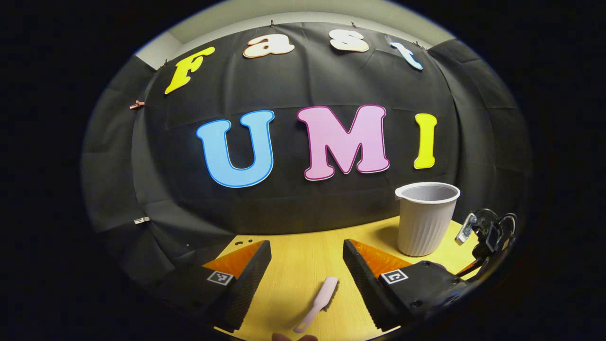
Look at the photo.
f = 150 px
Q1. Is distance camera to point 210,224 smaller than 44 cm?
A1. no

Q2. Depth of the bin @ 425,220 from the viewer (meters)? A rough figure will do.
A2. 0.30 m

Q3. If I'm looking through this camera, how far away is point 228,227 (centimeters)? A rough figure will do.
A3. 60 cm

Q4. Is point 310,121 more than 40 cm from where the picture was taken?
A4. yes

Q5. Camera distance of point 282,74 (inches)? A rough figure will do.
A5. 18 in

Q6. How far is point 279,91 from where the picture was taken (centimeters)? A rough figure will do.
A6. 46 cm

